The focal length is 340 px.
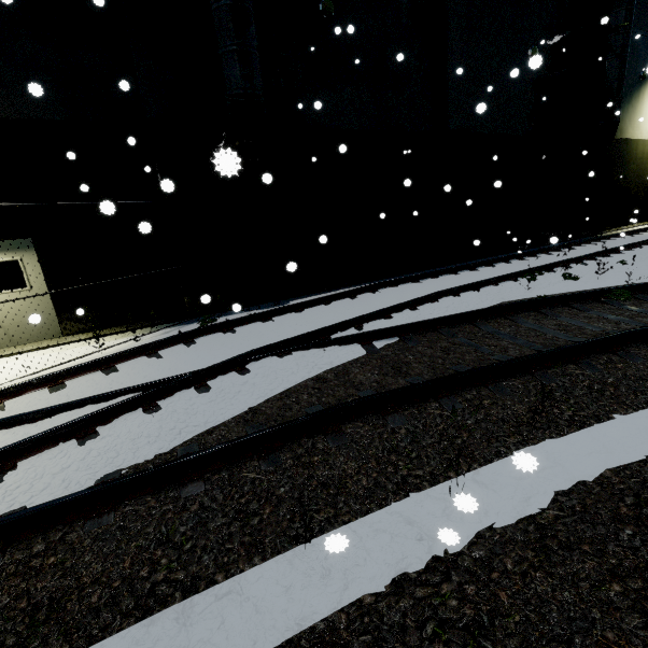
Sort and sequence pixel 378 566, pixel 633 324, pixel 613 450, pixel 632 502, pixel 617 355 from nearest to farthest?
pixel 378 566, pixel 632 502, pixel 613 450, pixel 617 355, pixel 633 324

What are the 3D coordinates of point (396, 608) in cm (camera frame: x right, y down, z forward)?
(46, 178, 219)

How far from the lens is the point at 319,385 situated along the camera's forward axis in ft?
16.1

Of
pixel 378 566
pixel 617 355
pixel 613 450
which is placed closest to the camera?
pixel 378 566

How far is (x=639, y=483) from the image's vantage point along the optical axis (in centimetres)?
290

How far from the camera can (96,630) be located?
7.32ft

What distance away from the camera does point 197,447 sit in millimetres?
3742

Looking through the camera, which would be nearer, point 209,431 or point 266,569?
point 266,569

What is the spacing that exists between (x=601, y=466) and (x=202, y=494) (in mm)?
3621

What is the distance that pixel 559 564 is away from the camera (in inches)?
90.8

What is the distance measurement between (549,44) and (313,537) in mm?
20966

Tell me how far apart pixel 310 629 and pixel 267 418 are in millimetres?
2270

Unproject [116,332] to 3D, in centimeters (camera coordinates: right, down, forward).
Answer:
(-533, 20, 888)

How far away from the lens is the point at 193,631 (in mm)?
2206

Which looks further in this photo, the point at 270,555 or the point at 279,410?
the point at 279,410

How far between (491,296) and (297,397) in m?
6.28

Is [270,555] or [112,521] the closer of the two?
[270,555]

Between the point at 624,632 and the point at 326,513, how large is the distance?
74.7 inches

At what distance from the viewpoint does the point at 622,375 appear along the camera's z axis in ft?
14.7

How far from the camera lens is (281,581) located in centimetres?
245

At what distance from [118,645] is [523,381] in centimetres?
465

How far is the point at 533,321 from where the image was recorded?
6.62 m

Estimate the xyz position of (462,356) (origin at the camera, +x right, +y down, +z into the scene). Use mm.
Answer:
(2164, 511, 5393)
